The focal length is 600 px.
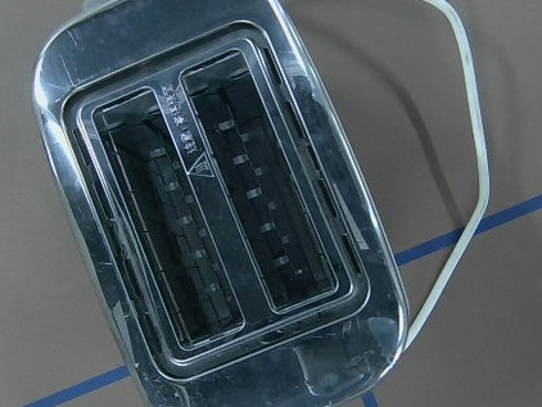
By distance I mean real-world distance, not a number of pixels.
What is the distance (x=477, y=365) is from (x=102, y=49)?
0.368 meters

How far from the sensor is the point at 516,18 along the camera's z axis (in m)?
0.502

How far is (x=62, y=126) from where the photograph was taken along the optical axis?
32.6cm

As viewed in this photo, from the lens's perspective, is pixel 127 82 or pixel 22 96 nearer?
pixel 127 82

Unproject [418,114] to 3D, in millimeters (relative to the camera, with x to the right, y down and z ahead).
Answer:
(121, -73, 500)

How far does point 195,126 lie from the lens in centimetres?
32.0

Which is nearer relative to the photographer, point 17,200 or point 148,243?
point 148,243

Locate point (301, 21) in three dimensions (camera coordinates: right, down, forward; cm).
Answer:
(2.5, -15.5, 51.3)

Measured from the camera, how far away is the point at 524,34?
501 millimetres

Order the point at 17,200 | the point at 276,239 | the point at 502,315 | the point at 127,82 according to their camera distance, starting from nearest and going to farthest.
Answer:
the point at 127,82, the point at 276,239, the point at 502,315, the point at 17,200

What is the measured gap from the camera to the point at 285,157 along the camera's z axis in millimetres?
318

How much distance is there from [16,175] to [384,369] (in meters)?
0.368

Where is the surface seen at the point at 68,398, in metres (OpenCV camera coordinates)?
(-0.172, 0.166, 0.496)

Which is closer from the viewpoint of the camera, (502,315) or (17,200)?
(502,315)

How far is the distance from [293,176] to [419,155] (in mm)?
213

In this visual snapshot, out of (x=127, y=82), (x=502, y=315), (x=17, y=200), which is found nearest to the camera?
(x=127, y=82)

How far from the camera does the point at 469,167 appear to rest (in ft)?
1.621

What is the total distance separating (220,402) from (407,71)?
0.322 metres

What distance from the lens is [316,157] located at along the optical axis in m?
0.317

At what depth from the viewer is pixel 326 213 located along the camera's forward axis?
1.035 feet

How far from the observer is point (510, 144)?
0.493 metres

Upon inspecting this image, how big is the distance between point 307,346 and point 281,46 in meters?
0.159

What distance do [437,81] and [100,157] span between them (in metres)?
0.300
